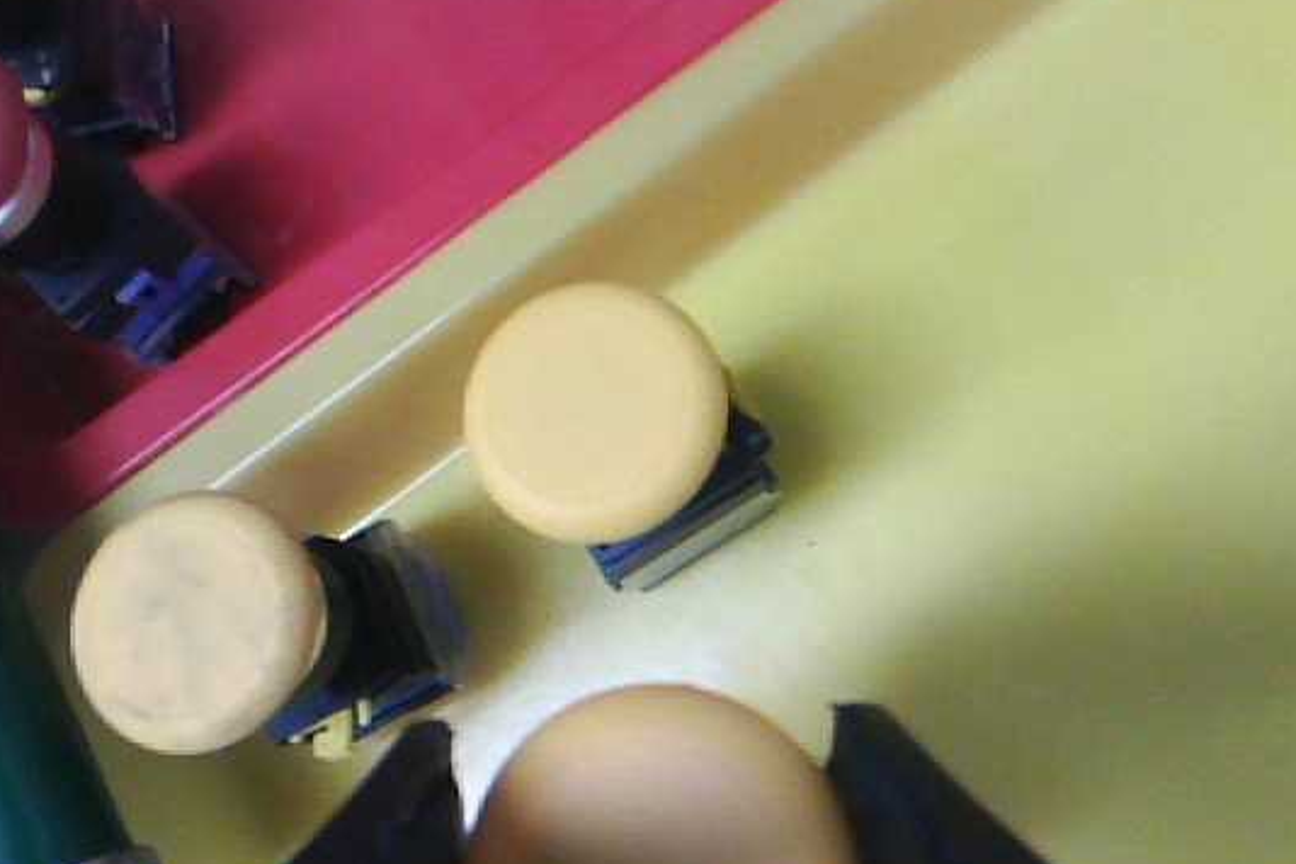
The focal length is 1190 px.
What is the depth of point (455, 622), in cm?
23.8
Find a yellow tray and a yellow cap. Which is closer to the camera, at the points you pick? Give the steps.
Yellow tray: at (1035, 219), depth ≈ 24.0 cm
Yellow cap: at (598, 394), depth ≈ 17.0 cm
Comparison: 17.0 < 24.0
Closer to the camera: yellow cap
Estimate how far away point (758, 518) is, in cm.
23.4
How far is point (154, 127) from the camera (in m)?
0.273
